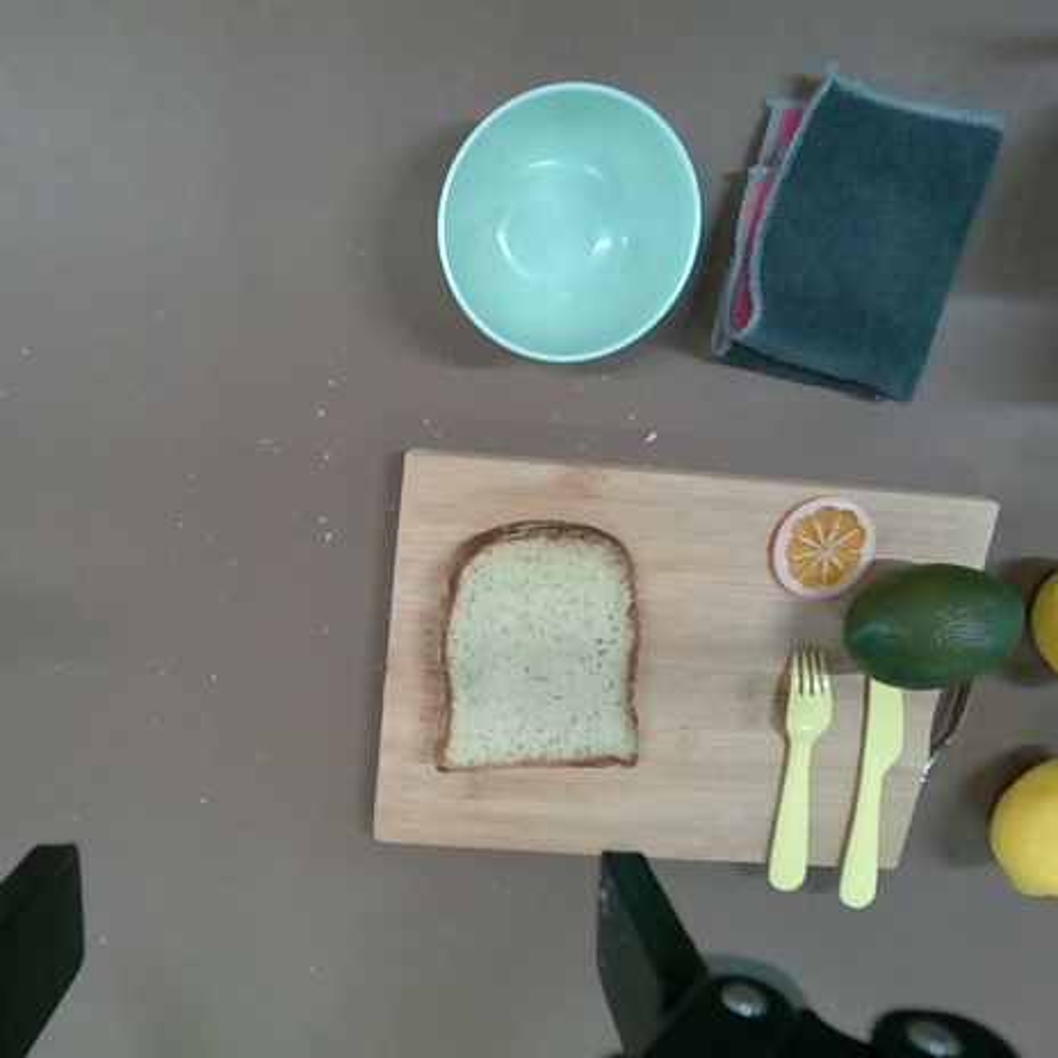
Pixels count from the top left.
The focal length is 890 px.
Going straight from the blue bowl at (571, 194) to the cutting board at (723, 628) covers 25 cm.
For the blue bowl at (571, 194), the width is 12 cm.
